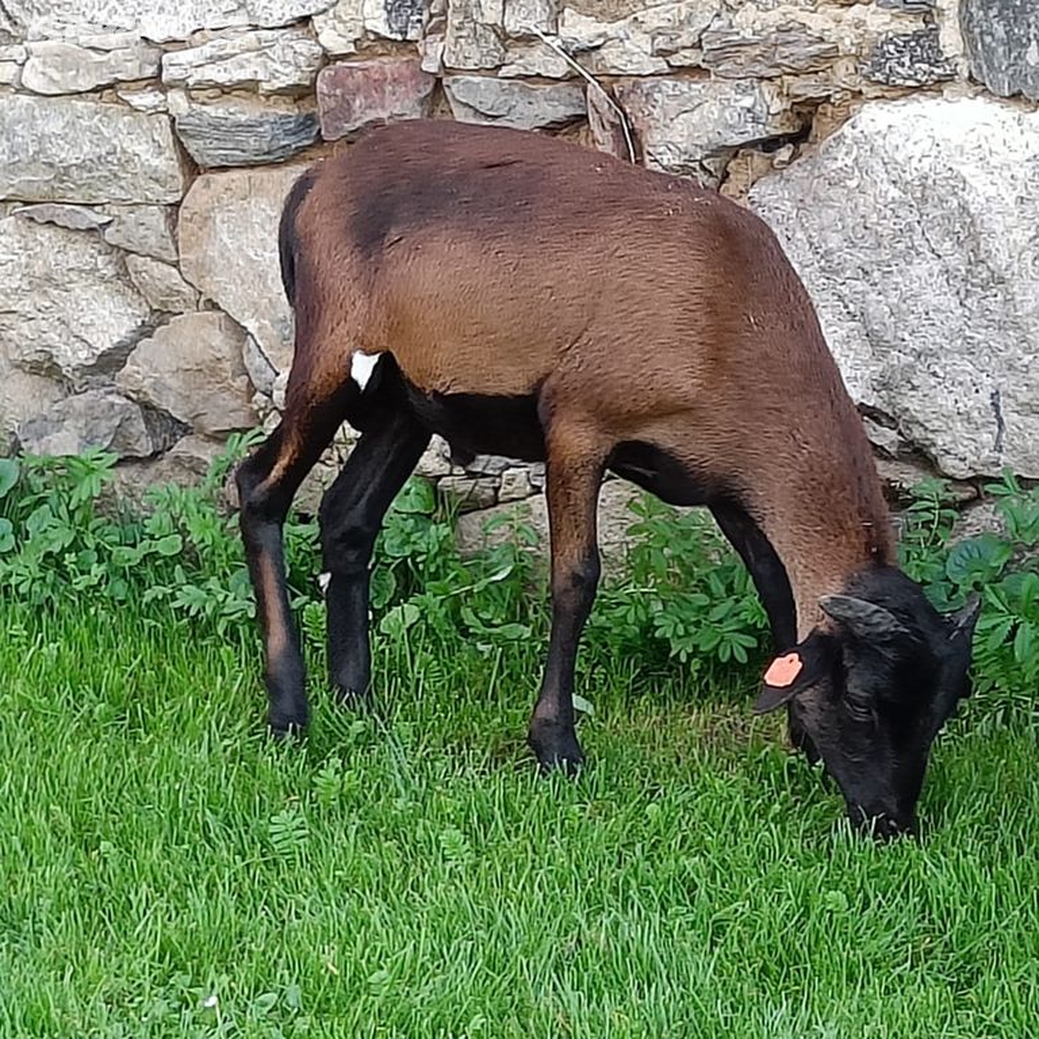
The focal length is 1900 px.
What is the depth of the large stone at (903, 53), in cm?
538.3
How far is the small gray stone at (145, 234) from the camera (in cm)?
620.3
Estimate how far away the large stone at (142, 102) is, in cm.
606.2
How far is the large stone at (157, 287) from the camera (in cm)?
623.8
